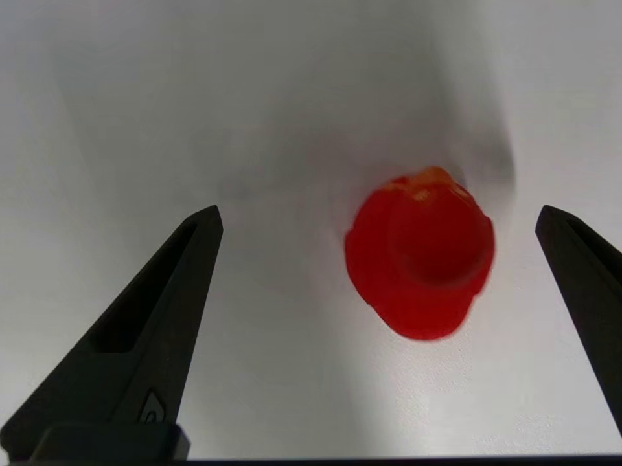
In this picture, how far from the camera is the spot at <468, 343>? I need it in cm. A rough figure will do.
15 centimeters
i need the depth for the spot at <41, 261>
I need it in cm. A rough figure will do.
14 centimeters
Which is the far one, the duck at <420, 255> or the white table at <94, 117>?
the white table
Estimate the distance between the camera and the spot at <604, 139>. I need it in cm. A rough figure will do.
13 centimeters
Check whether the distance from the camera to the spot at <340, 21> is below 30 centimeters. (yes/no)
yes
